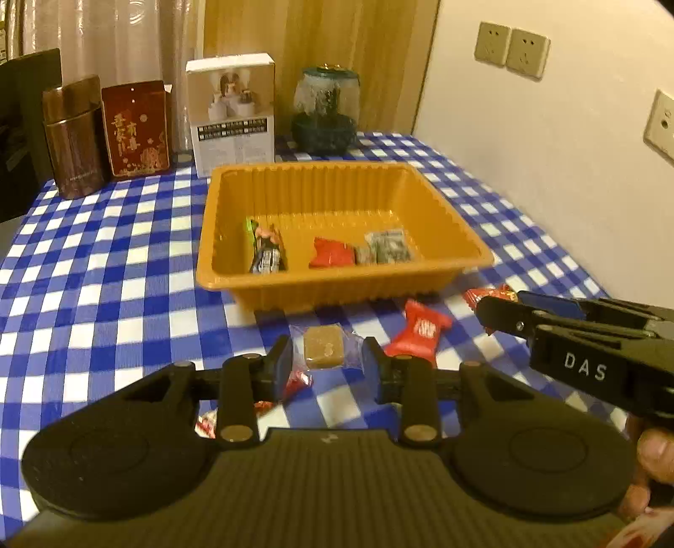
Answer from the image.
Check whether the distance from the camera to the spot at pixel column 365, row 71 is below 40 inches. Yes
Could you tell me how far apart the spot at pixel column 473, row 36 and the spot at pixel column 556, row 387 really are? 26.0 inches
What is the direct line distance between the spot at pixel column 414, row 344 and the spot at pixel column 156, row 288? 10.3 inches
